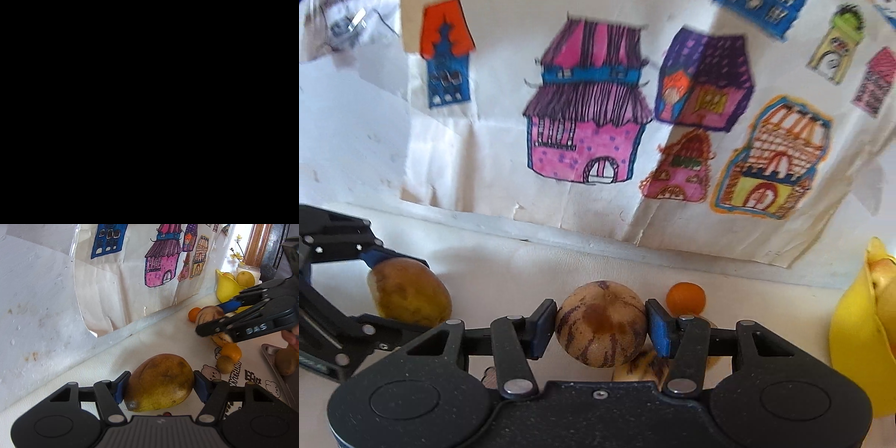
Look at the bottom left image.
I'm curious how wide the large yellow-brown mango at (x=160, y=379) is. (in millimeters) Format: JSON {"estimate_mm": 57}
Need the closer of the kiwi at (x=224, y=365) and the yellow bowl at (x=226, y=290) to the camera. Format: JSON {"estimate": "kiwi"}
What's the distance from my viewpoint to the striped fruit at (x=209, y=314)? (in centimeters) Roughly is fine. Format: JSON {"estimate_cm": 21}
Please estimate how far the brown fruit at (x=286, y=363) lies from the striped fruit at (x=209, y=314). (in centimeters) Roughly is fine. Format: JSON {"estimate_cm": 20}
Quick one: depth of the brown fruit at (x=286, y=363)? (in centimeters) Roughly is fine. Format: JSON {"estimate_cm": 22}
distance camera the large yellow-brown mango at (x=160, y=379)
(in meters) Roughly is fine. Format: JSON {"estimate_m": 0.12}
